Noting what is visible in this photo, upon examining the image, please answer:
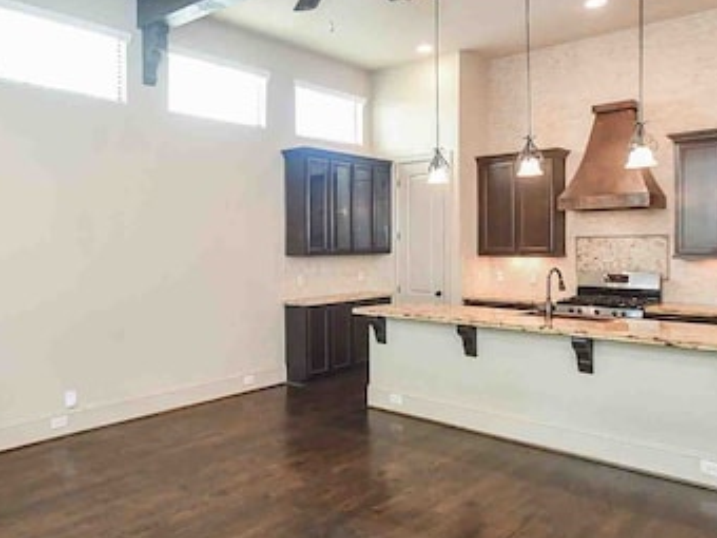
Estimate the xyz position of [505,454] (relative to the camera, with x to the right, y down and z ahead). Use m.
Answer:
(1.04, 1.34, 4.74)

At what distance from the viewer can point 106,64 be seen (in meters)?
5.16

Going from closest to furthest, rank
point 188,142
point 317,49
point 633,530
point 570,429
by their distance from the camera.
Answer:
1. point 633,530
2. point 570,429
3. point 188,142
4. point 317,49

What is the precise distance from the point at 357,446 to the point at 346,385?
198cm

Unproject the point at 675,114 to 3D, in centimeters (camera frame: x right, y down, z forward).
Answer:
(313, -155, 660)

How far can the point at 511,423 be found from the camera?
5.07 metres

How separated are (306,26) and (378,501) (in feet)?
15.1

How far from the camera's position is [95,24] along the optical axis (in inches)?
197

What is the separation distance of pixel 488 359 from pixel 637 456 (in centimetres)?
121

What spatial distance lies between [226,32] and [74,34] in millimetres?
1667

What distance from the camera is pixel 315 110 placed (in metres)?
7.45

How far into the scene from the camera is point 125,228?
530 centimetres

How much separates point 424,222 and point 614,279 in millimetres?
2184

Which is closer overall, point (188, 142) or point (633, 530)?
point (633, 530)

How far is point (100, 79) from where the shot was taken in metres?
5.13

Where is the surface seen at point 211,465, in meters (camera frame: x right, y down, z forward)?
(-1.04, 1.37, 4.36)

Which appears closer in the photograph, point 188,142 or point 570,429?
point 570,429

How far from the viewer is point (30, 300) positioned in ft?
15.2

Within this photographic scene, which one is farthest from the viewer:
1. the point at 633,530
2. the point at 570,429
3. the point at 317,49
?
the point at 317,49

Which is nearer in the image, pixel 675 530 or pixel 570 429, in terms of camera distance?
pixel 675 530

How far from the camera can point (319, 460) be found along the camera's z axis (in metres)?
4.48

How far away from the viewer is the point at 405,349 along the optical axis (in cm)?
568

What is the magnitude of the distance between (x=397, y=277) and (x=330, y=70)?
2.71 metres
